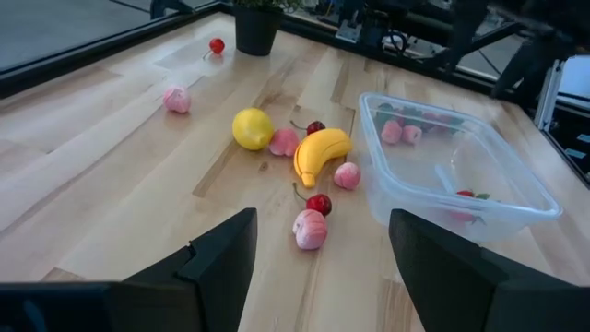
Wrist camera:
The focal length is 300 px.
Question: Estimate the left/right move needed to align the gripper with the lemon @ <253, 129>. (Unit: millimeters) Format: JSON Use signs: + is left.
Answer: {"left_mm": 68}

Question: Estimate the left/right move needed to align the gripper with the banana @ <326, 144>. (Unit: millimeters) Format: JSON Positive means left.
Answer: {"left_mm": -27}

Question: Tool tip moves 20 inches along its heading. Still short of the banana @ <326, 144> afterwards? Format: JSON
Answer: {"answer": false}

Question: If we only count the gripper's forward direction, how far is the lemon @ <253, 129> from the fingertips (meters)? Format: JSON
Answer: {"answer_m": 0.278}

